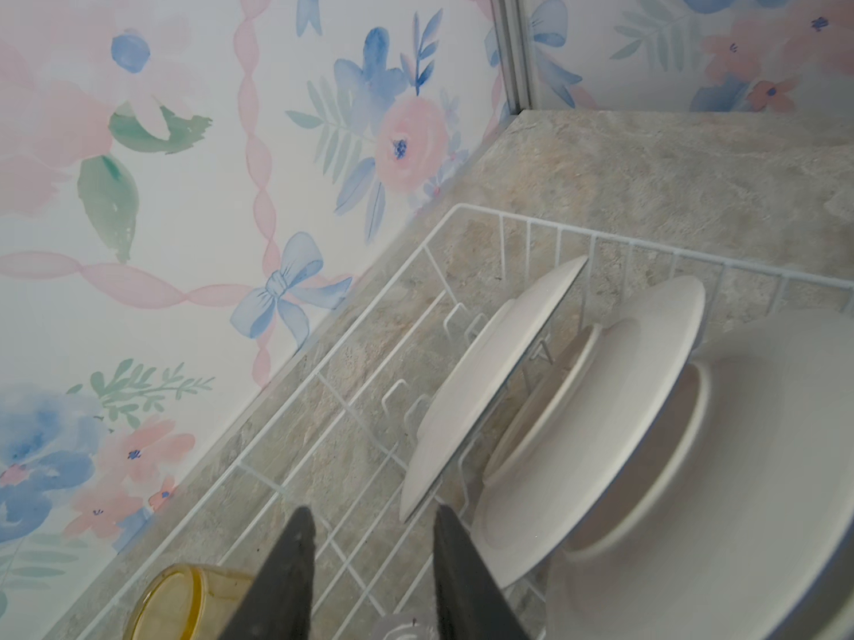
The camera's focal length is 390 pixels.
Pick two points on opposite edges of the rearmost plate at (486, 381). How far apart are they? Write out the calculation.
Physical span ≈ 13.7 cm
Edge pixels: (402, 485), (553, 269)
Span in the image = √((553 - 402)² + (485 - 269)²) = 264 px
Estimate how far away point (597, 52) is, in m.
0.549
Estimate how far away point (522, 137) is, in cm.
58.3
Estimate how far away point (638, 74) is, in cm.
53.4
